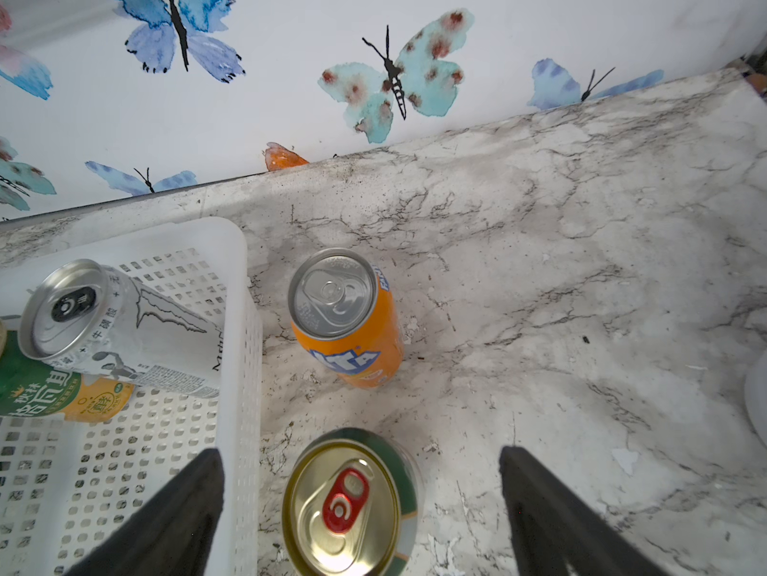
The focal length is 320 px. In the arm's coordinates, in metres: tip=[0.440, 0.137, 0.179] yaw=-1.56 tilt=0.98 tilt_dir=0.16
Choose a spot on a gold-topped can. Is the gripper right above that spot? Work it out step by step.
Gold-topped can: at (349, 510)
Where the gripper would land: (382, 472)
Error right in the image ≈ -0.015 m
Error up in the image ≈ -0.014 m
Image right, in the arm's axes = (cos(yaw), sin(yaw)) = (cos(-1.56), sin(-1.56)) = (0.011, -1.000)
Image up, in the arm's axes = (-sin(yaw), cos(yaw)) = (1.000, 0.011)
Move = error right × image right + error up × image up = -0.015 × (0.011, -1.000) + (-0.014) × (1.000, 0.011) = (-0.014, 0.015) m
Goal = tip + move = (0.440, 0.137) + (-0.014, 0.015) = (0.426, 0.152) m
Distance to move = √((-0.014)² + 0.015²) = 0.021 m
Lined up (within 0.02 m)? 0.021 ≥ 0.02, so no
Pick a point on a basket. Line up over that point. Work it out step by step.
Basket: at (14, 493)
Where the gripper would land: (382, 472)
Error right in the image ≈ -0.314 m
Error up in the image ≈ -0.017 m
Image right, in the arm's axes = (cos(yaw), sin(yaw)) = (cos(-1.56), sin(-1.56)) = (0.011, -1.000)
Image up, in the arm's axes = (-sin(yaw), cos(yaw)) = (1.000, 0.011)
Move = error right × image right + error up × image up = -0.314 × (0.011, -1.000) + (-0.017) × (1.000, 0.011) = (-0.020, 0.314) m
Goal = tip + move = (0.440, 0.137) + (-0.020, 0.314) = (0.420, 0.451) m
Distance to move = √((-0.020)² + 0.314²) = 0.315 m
Lined up to begin with (within 0.02 m)? 0.315 ≥ 0.02, so no
